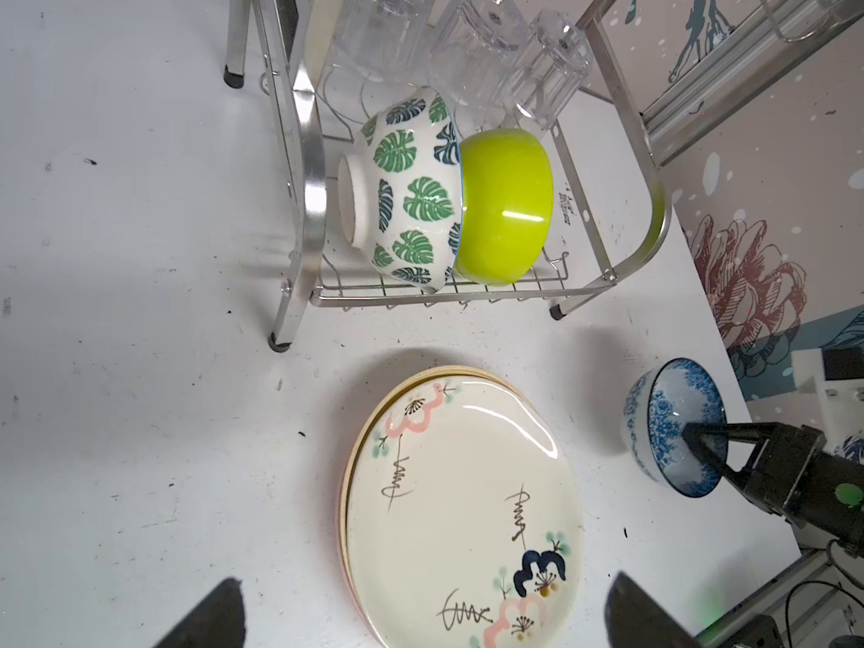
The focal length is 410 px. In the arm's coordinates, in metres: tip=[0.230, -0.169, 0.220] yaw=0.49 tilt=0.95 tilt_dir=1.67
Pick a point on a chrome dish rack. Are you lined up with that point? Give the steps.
Chrome dish rack: at (310, 190)
Where the gripper would land if lowered vertically: (262, 559)
Error right in the image ≈ -0.023 m, ignoring height (the point only appears right of the landing spot because of the viewpoint)
Error up in the image ≈ 0.154 m
Image right, in the arm's axes = (cos(yaw), sin(yaw)) = (cos(0.49), sin(0.49)) = (0.882, 0.471)
Image up, in the arm's axes = (-sin(yaw), cos(yaw)) = (-0.471, 0.882)
Move = error right * image right + error up * image up = -0.023 * (0.882, 0.471) + 0.154 * (-0.471, 0.882) = (-0.093, 0.125) m
New position = tip + move = (0.230, -0.169) + (-0.093, 0.125) = (0.137, -0.044) m
Distance to move = sqrt((-0.093)^2 + 0.125^2) = 0.156 m
Lined up (within 0.02 m)? 0.156 >= 0.02, so no
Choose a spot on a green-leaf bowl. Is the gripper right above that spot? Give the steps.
Green-leaf bowl: at (405, 198)
Where the gripper would land if lowered vertically: (262, 559)
Error right in the image ≈ 0.032 m
Error up in the image ≈ 0.180 m
Image right, in the arm's axes = (cos(yaw), sin(yaw)) = (cos(0.49), sin(0.49)) = (0.882, 0.471)
Image up, in the arm's axes = (-sin(yaw), cos(yaw)) = (-0.471, 0.882)
Move = error right * image right + error up * image up = 0.032 * (0.882, 0.471) + 0.180 * (-0.471, 0.882) = (-0.057, 0.174) m
New position = tip + move = (0.230, -0.169) + (-0.057, 0.174) = (0.173, 0.005) m
Distance to move = sqrt((-0.057)^2 + 0.174^2) = 0.183 m
Lined up (within 0.02 m)? 0.183 >= 0.02, so no
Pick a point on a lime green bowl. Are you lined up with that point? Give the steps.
Lime green bowl: at (506, 204)
Where the gripper would land if lowered vertically: (262, 559)
Error right in the image ≈ 0.104 m
Error up in the image ≈ 0.203 m
Image right, in the arm's axes = (cos(yaw), sin(yaw)) = (cos(0.49), sin(0.49)) = (0.882, 0.471)
Image up, in the arm's axes = (-sin(yaw), cos(yaw)) = (-0.471, 0.882)
Move = error right * image right + error up * image up = 0.104 * (0.882, 0.471) + 0.203 * (-0.471, 0.882) = (-0.004, 0.228) m
New position = tip + move = (0.230, -0.169) + (-0.004, 0.228) = (0.226, 0.059) m
Distance to move = sqrt((-0.004)^2 + 0.228^2) = 0.228 m
Lined up (within 0.02 m)? 0.228 >= 0.02, so no
